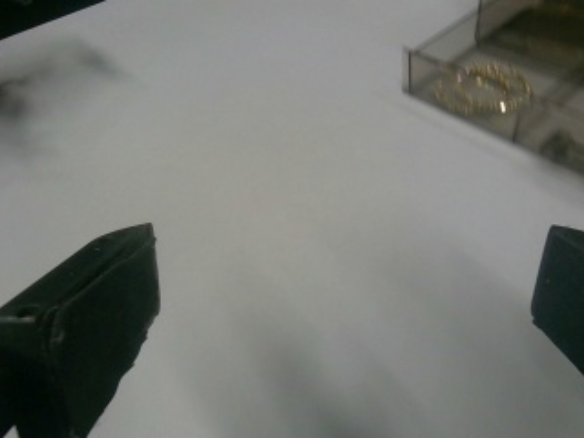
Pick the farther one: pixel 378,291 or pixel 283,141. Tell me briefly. Pixel 283,141 lies farther out.
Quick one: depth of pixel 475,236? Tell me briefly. It's 17.4cm away.
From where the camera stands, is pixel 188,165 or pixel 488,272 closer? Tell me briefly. Should be pixel 488,272.
